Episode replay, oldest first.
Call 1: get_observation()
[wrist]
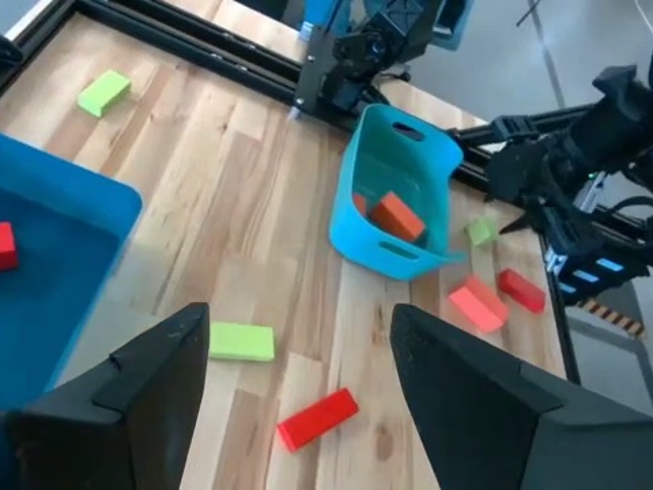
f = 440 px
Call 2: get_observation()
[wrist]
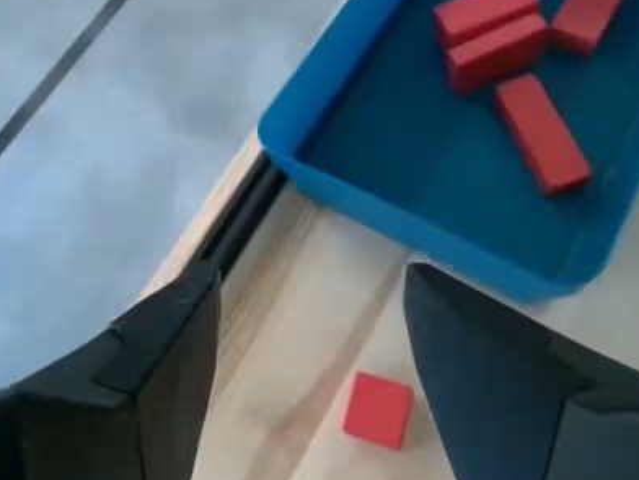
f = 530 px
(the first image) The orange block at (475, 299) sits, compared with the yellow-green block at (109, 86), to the right in the photo.
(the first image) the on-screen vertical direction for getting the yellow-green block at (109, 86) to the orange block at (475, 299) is down
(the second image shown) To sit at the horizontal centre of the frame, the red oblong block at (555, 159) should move left.
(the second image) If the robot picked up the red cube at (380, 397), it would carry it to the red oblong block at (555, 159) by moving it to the right in the frame.
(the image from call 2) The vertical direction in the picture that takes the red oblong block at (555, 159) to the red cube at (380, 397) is down.
